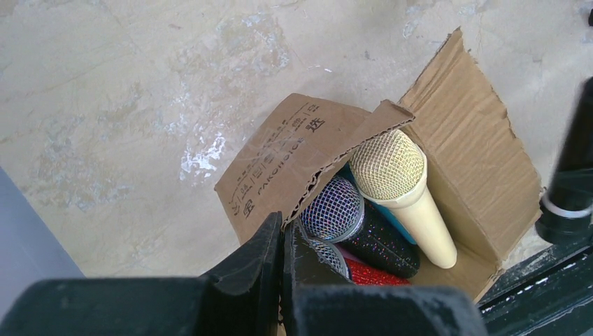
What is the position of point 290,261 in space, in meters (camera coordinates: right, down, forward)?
(-0.003, 0.026, 0.086)

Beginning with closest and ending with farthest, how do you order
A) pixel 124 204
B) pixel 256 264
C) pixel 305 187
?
pixel 256 264
pixel 305 187
pixel 124 204

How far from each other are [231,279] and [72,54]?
0.426m

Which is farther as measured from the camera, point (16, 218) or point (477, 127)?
point (16, 218)

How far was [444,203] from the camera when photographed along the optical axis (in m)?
0.247

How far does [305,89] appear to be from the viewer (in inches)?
15.13

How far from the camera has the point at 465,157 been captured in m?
0.216

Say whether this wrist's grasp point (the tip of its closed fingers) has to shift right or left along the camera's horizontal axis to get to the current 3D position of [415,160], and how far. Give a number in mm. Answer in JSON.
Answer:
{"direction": "right", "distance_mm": 80}

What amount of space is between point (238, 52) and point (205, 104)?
0.252ft

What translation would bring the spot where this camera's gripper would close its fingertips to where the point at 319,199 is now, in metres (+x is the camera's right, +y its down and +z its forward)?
(0.020, -0.005, 0.054)

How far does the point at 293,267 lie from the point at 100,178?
1.318 feet

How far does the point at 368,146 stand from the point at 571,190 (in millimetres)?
200

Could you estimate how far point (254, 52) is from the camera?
37.4cm

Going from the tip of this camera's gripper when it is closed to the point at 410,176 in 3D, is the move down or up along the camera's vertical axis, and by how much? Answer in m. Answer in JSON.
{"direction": "up", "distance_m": 0.020}

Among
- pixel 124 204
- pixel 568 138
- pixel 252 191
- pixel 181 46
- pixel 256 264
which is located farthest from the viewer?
pixel 124 204

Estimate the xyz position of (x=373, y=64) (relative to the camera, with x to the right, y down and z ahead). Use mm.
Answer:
(93, -134, 384)

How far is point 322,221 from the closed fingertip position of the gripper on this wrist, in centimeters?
5.9

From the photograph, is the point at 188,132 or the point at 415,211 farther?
the point at 188,132

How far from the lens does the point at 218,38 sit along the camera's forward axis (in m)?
0.369

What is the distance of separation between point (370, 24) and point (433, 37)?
3.29 inches

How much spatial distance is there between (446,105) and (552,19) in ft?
1.109

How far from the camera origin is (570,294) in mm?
451

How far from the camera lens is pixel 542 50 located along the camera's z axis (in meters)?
0.393

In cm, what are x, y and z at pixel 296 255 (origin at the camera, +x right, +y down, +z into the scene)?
(-0.1, 2.5, 9.0)

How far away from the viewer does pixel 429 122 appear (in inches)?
7.72

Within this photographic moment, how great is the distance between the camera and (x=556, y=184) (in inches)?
10.26
